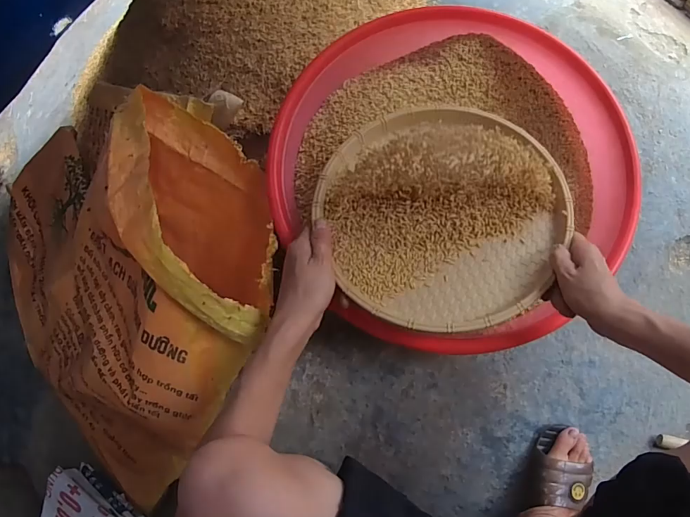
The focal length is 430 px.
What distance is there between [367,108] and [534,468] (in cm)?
53.6

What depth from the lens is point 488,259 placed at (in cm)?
41.5

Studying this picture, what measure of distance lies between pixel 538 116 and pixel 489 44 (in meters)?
0.128

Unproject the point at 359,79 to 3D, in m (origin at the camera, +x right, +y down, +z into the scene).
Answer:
(0.014, -0.255, 0.582)

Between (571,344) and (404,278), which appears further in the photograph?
(571,344)

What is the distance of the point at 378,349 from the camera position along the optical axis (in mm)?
593

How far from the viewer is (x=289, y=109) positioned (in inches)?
20.72

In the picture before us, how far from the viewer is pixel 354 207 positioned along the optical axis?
0.450m

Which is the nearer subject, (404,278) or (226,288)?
(404,278)

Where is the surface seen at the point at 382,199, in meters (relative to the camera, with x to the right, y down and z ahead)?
(0.038, -0.060, 0.441)

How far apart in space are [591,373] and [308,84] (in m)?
0.557

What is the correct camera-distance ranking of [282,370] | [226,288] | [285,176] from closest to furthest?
1. [282,370]
2. [285,176]
3. [226,288]

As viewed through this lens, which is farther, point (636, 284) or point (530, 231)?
point (636, 284)

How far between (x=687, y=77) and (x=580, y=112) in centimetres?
35.7

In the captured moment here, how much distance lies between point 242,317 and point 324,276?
0.096 metres

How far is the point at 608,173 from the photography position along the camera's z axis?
0.485m

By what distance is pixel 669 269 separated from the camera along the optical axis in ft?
1.755

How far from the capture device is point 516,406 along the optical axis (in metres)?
0.543

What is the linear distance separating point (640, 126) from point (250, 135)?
2.119 feet

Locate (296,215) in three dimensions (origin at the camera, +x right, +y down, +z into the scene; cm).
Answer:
(-6.0, -5.2, 53.1)

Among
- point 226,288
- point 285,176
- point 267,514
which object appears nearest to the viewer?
point 267,514

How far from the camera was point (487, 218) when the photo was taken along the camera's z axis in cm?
42.3

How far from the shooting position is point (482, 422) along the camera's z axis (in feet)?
1.798
